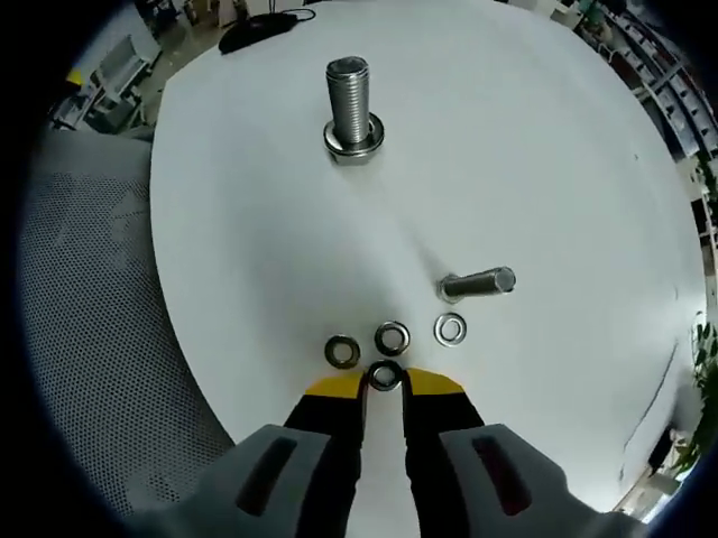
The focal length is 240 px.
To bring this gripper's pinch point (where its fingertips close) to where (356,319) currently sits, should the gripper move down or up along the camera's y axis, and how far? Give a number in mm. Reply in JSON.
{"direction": "up", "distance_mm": 27}

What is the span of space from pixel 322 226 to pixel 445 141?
0.335 ft

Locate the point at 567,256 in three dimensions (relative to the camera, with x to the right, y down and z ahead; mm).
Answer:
(142, -8, 133)

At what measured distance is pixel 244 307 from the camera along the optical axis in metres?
0.126

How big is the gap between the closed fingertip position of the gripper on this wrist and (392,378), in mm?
9

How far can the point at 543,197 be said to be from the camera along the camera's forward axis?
13.9 cm

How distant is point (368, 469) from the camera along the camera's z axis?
11.2 cm

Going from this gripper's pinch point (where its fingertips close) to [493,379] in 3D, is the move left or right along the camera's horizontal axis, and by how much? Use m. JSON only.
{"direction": "right", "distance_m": 0.061}

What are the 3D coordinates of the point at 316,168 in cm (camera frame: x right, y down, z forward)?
(-3.7, -6.3, 13.8)

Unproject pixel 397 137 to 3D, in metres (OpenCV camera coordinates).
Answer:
(0.015, -0.088, 0.142)

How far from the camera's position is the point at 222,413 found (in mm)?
114

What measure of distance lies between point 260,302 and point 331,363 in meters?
0.054

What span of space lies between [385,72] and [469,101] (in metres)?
0.076

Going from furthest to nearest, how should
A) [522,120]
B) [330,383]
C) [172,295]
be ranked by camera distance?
[522,120] → [172,295] → [330,383]

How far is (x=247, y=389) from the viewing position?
0.118 meters

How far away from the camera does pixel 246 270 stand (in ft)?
0.422

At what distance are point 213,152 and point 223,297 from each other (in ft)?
0.385

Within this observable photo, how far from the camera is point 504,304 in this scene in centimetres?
12.8

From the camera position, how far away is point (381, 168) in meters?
0.139

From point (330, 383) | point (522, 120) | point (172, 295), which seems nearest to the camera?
point (330, 383)

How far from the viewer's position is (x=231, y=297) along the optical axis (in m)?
0.126

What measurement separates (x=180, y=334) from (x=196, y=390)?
4.3cm

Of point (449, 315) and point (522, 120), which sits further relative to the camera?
point (522, 120)

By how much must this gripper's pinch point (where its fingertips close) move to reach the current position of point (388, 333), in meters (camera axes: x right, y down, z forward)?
(-0.004, -0.019, -0.003)

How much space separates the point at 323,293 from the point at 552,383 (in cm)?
17.2
